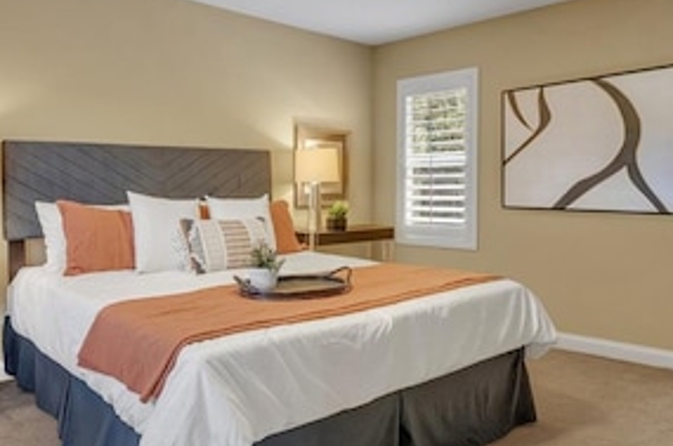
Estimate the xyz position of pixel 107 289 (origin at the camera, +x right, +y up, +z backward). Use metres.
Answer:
(-1.08, -0.31, -3.42)

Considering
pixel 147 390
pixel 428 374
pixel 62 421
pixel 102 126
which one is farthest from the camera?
pixel 102 126

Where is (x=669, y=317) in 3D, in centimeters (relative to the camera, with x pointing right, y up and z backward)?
(223, -63, -415)

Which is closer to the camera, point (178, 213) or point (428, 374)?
point (428, 374)

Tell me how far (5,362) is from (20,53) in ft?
6.30

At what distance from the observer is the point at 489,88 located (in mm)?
5286

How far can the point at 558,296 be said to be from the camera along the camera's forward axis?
4.85 m

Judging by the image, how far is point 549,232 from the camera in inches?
193

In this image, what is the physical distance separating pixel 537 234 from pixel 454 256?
2.94 feet

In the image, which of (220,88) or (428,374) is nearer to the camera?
(428,374)

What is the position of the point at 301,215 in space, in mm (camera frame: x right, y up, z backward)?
(-270, 69, -5860)

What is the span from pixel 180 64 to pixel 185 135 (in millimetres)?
524

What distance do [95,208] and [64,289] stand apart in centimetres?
83

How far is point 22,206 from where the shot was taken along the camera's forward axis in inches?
173

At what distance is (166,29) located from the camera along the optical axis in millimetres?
5017

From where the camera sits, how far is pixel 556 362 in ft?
14.6

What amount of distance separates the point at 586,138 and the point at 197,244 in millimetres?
2765

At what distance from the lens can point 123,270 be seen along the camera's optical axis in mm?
4024

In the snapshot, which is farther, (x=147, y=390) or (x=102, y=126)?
(x=102, y=126)

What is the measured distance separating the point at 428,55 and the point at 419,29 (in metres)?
0.25

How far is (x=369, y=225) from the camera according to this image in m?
6.34

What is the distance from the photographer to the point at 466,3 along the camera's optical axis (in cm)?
483

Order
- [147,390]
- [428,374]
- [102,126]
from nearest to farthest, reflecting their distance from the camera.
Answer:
[147,390] → [428,374] → [102,126]
